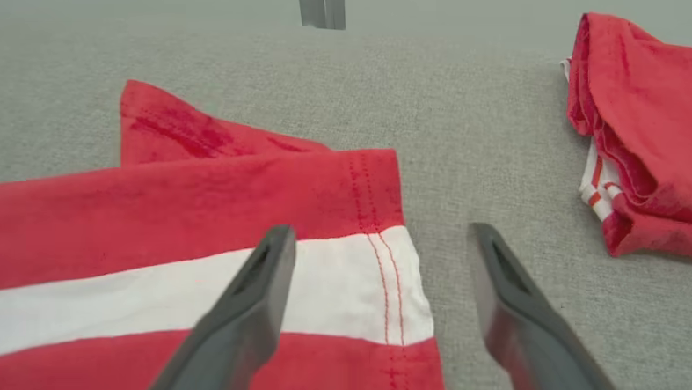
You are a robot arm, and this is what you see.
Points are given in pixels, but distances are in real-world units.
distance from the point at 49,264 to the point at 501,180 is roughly 20.8 centimeters
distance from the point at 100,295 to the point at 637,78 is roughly 29.1 centimeters
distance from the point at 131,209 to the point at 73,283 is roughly 3.6 centimeters
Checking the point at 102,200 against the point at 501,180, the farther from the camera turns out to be the point at 501,180.
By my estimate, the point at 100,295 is 16.9 centimeters from the camera.
